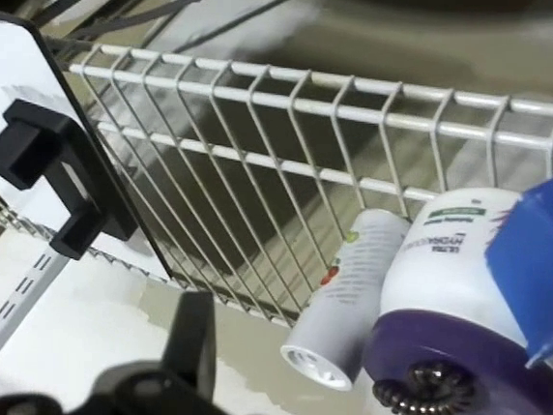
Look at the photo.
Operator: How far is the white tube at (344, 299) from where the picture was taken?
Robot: approx. 354 mm
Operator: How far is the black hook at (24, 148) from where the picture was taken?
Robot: approx. 472 mm
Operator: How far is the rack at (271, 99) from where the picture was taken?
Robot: approx. 361 mm
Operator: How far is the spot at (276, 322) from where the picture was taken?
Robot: approx. 668 mm
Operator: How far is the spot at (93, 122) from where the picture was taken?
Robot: approx. 481 mm
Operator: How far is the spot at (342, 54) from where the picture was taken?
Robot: approx. 895 mm
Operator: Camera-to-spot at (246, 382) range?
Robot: approx. 639 mm
